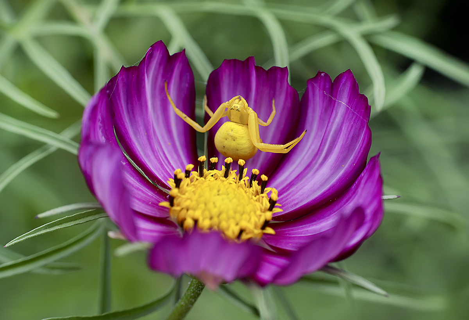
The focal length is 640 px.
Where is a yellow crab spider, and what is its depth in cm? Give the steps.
Position in the image: (236, 128)
Opposite edges: (166, 94), (291, 148)
Span in pixels = sqrt((291 - 166)^2 + (148 - 94)^2) = 136 px
Physical span ≈ 2.0 cm
Distance = focal length * physical span / span in pixels = 640 * 2.0 / 136 = 9.4 cm
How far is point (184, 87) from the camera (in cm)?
9.7
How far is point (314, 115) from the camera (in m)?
0.095
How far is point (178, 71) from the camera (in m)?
0.096
